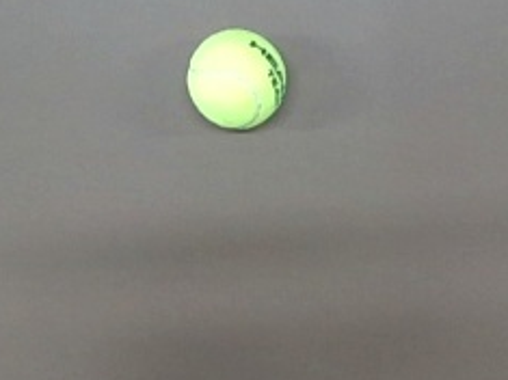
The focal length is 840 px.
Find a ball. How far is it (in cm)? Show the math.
Position in the image: (238, 80)
Endpoints: (236, 29), (236, 130)
Size in the image = 130 - 29 = 101 px
True size ~ 6.6 cm
Depth = focal length * true size / size in the image = 840 * 6.6 / 101 = 54.9 cm
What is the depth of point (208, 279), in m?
0.621
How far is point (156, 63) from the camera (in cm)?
58.7
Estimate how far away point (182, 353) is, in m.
0.633
